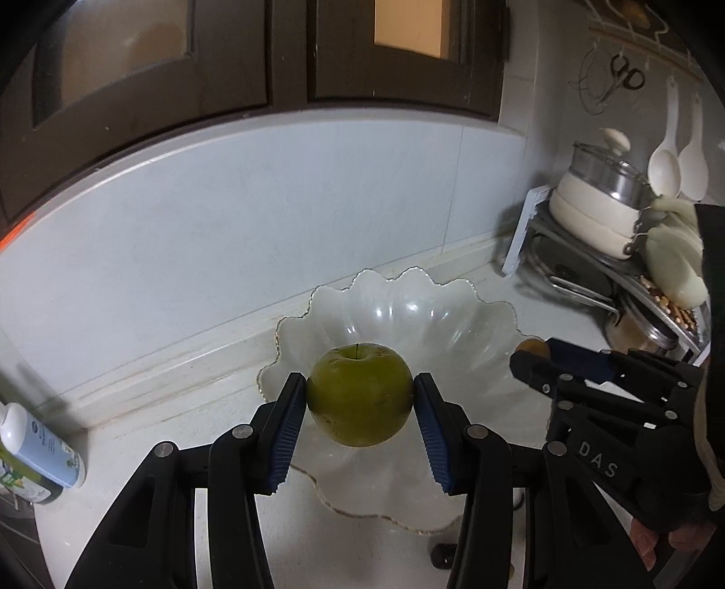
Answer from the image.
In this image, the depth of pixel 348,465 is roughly 22.2 cm.
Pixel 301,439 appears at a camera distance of 21.7 cm.
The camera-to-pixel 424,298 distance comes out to 33.7 cm.
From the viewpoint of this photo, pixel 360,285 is 32.9 cm away.
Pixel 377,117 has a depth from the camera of 23.3 cm.
